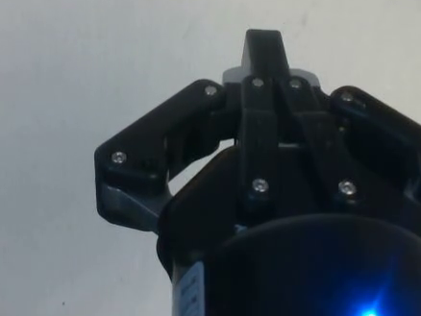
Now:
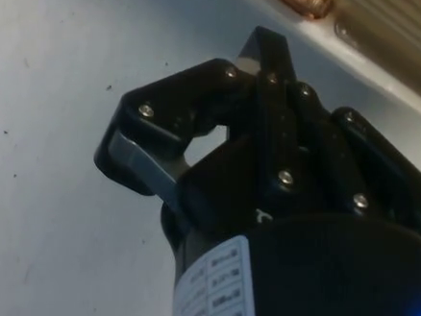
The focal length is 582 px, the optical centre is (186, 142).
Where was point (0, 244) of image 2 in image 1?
[171, 4]
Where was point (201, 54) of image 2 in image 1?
out of view
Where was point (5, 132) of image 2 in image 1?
out of view
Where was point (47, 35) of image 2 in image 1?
out of view
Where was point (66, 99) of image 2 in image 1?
out of view
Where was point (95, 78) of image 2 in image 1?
out of view
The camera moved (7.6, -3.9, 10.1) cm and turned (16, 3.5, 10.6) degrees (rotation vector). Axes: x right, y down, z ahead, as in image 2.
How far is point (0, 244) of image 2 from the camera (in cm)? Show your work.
In image 1: (171, 4)
Lens distortion: small
Corrected for the turn = (171, 4) rotated by (-16, -3.5, -10.6) degrees = (126, 176)
Shift in x = 126 - 0 = 126 px
Pixels from centre = 126 - 186 = -60 px
Depth = (focal length * move right - pixels from centre * move ahead) / shift = (582 * 7.6 - (-60) * 10.1) / 126 = (4423.2 - (-606)) / 126 = 5029.2 / 126 = 39.9 cm
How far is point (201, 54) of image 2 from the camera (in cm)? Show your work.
In image 1: out of view, so can't triangulate
Depth by eye: about 38.4 cm
